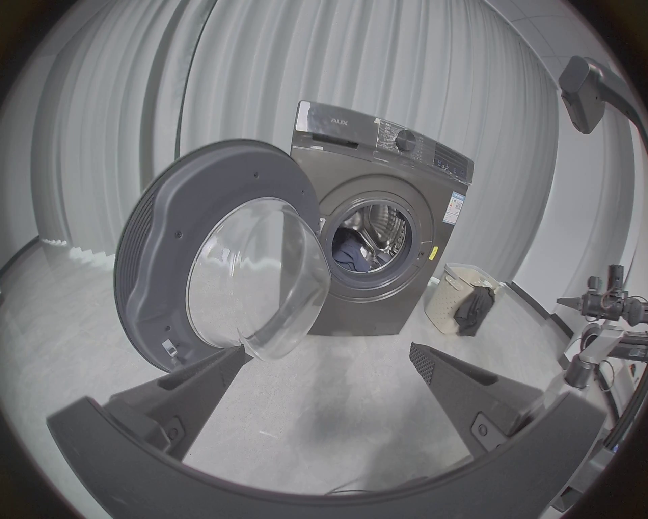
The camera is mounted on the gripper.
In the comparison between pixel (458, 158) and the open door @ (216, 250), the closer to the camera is the open door @ (216, 250).
